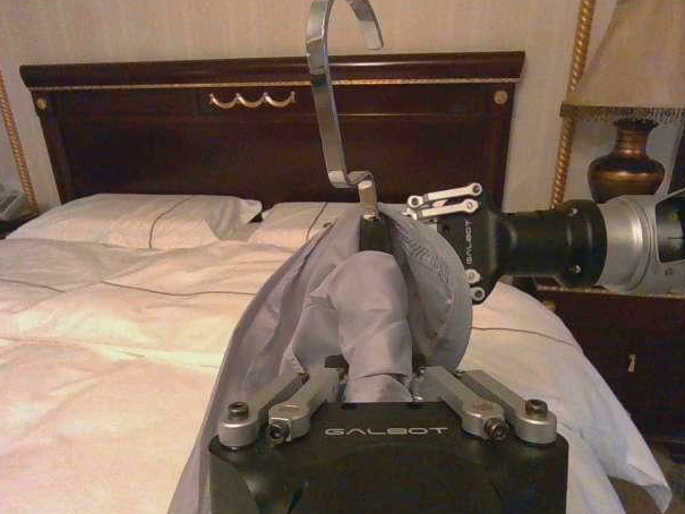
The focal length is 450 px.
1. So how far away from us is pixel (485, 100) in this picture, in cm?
156.7
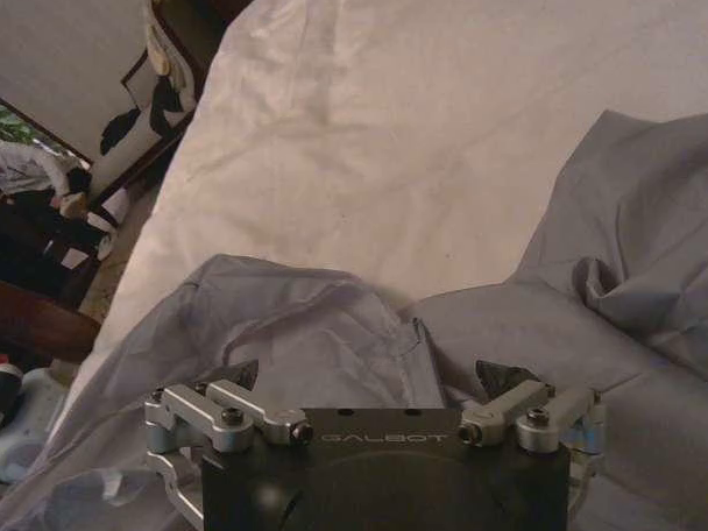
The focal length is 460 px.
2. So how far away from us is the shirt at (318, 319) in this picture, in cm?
37.4
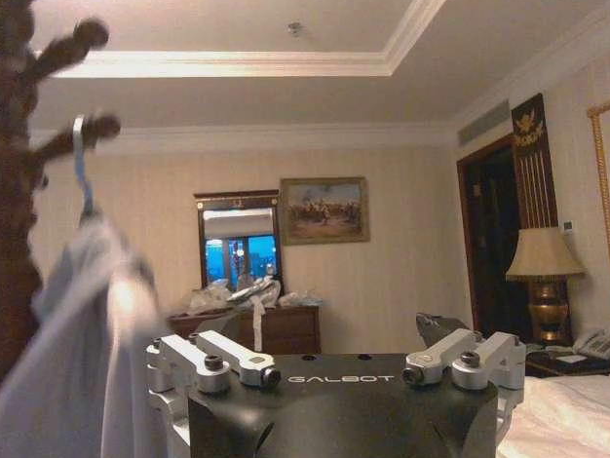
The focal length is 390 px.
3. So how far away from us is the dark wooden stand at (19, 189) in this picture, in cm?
42.6
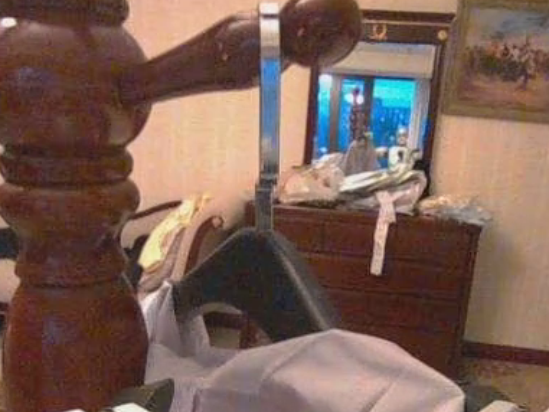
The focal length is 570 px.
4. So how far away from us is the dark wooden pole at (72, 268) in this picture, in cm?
28.8
